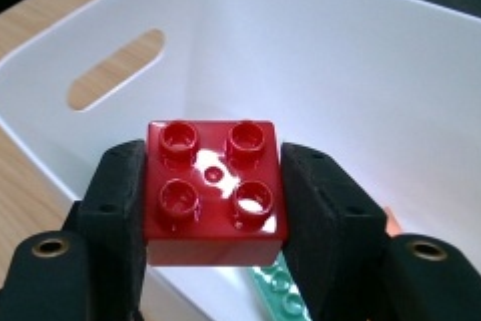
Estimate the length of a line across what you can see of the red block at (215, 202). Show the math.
True size ≈ 3.6 cm
Edges: (215, 121), (215, 263)
Size in the image = 263 - 121 = 142 px
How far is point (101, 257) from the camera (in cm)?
7.7
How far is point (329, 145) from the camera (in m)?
0.306
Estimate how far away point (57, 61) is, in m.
0.252
